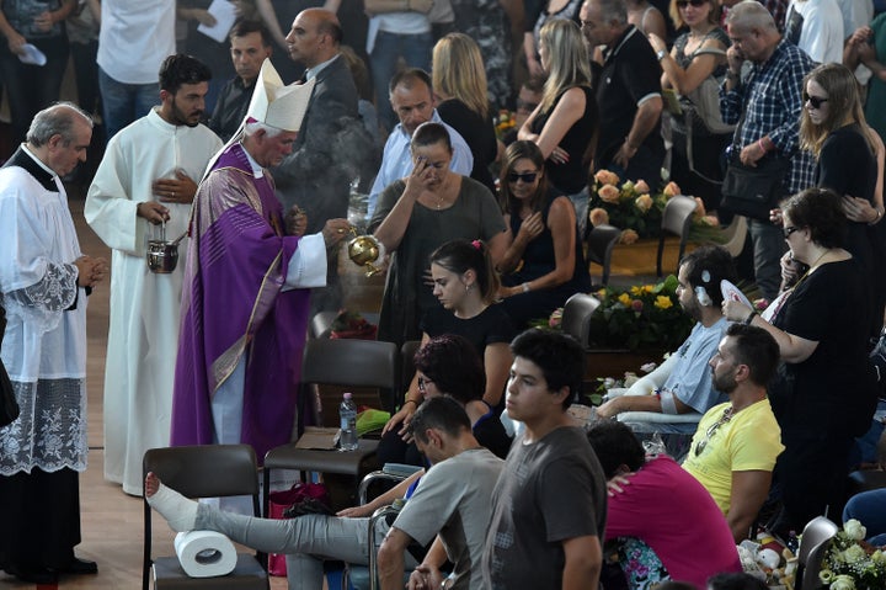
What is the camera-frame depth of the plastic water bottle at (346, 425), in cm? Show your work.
Edges: (347, 392), (347, 450)
Actual span across the view ≈ 23.8 cm
Span in pixels = 450 - 392 = 58 px
Focal length ≈ 3170 px
Distance from the camera = focal length × actual span / span in pixels = 3170 × 23.8 / 58 = 1300.8 cm
